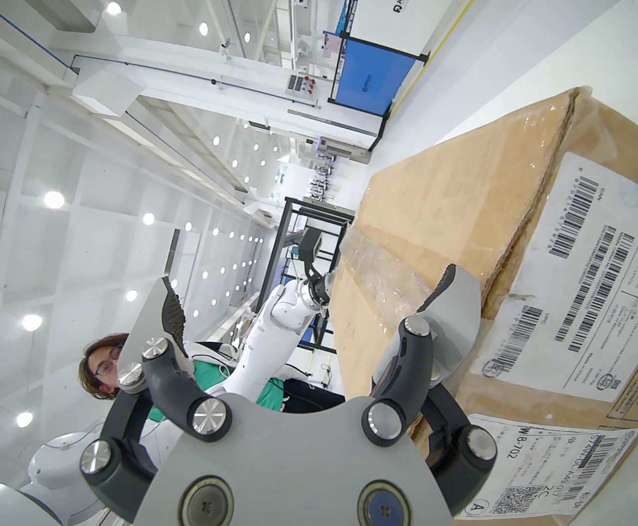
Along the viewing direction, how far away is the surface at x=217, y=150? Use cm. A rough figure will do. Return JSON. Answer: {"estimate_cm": 497}
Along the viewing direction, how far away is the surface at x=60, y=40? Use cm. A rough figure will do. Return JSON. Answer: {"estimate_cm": 256}
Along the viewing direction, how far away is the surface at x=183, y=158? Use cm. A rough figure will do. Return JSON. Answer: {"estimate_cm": 419}
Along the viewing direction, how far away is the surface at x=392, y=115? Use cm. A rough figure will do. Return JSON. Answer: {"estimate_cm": 392}
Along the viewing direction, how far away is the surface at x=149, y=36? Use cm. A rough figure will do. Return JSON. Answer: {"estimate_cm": 307}
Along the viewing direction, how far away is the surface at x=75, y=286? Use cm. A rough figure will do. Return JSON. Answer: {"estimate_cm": 317}
